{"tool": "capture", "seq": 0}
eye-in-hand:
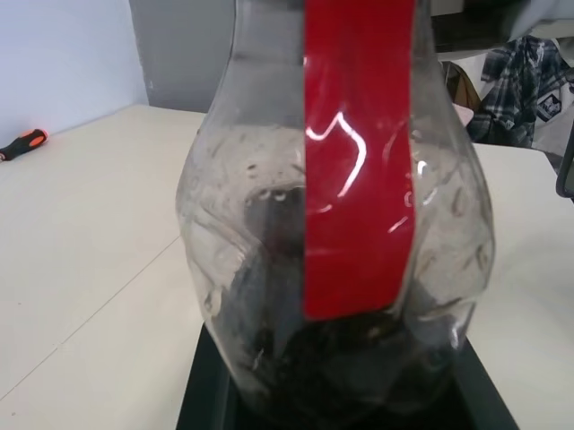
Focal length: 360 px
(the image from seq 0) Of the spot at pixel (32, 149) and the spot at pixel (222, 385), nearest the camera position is the spot at pixel (222, 385).
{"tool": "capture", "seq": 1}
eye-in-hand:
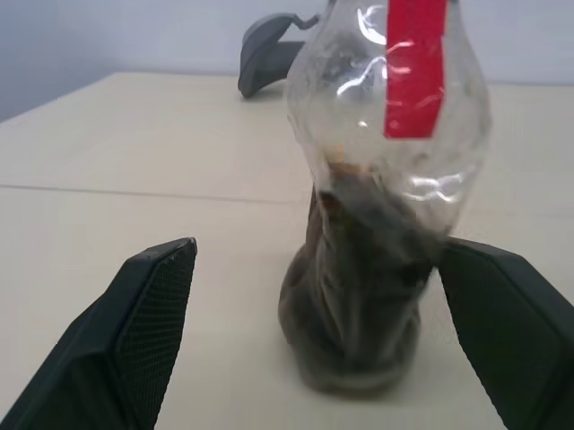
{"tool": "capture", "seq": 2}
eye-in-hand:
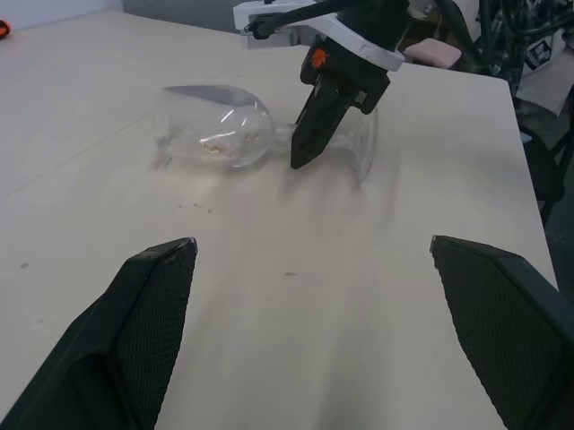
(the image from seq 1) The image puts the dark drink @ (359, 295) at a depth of 4 inches.
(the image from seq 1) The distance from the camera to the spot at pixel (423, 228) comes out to 3 inches.
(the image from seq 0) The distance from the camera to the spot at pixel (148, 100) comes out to 34 inches.
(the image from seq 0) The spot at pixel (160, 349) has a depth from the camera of 10 inches.
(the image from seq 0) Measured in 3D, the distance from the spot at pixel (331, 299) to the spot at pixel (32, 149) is 27 inches.
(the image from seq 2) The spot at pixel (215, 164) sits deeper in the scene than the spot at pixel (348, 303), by 4 inches.
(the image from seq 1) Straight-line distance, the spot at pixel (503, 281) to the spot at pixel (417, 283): 1 inch.
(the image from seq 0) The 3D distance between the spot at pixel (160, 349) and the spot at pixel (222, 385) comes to 8 inches.
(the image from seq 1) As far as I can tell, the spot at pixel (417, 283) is 4 inches from the camera.
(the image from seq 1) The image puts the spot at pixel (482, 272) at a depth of 3 inches.
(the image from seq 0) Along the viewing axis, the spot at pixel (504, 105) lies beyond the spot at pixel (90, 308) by 35 inches.
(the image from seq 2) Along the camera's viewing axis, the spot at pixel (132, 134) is 14 inches out.
